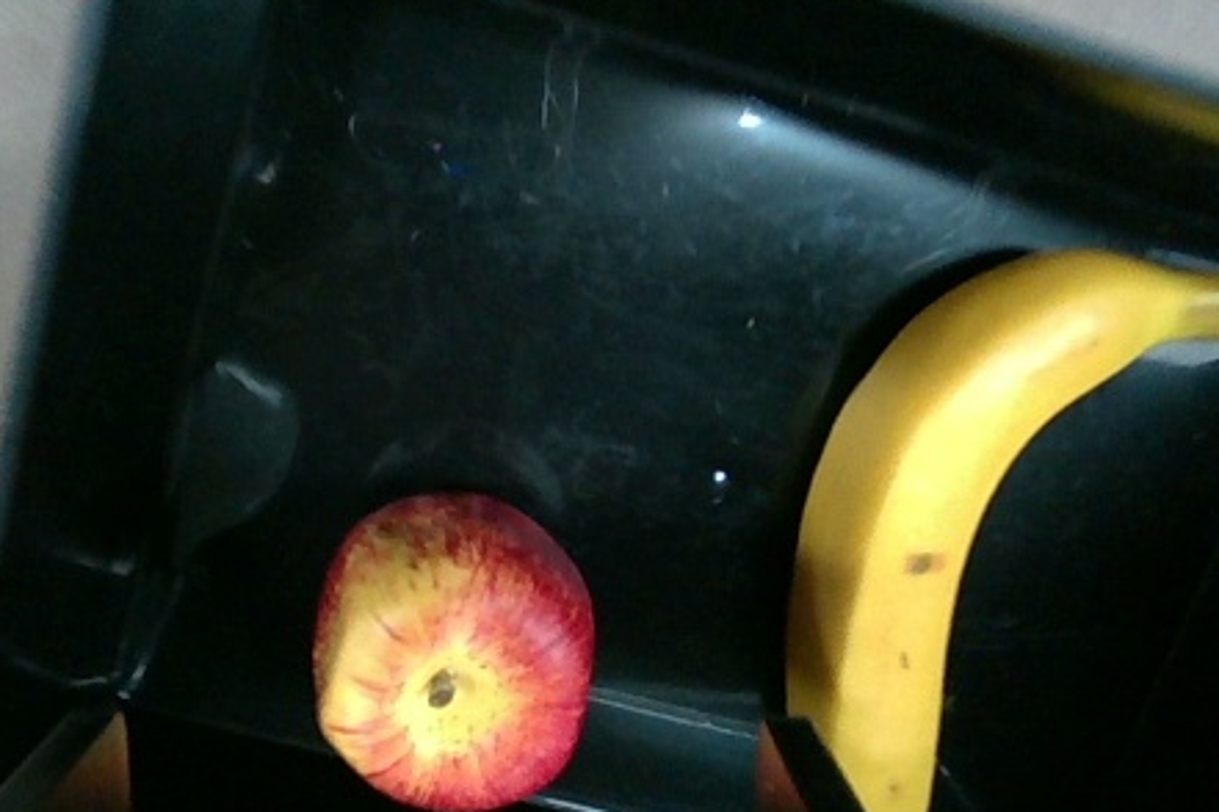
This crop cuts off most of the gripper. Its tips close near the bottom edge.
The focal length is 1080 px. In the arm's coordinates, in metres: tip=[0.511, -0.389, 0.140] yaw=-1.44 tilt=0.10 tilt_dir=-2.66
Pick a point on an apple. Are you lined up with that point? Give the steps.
Apple: at (454, 653)
Going straight down, the gripper lands at: (450, 584)
Offset right in the image ≈ 0.000 m
Offset up in the image ≈ -0.015 m
Image right, in the arm's axes = (cos(yaw), sin(yaw)) = (cos(-1.44), sin(-1.44)) = (0.130, -0.991)
Image up, in the arm's axes = (-sin(yaw), cos(yaw)) = (0.991, 0.130)
Move = offset right × image right + offset up × image up = 0.000 × (0.130, -0.991) + (-0.015) × (0.991, 0.130) = (-0.015, -0.002) m
Target = tip + move = (0.511, -0.389) + (-0.015, -0.002) = (0.496, -0.391) m
Length of the move = √((-0.015)² + (-0.002)²) = 0.015 m
Lined up (within 0.02 m)? 0.015 < 0.02, so yes
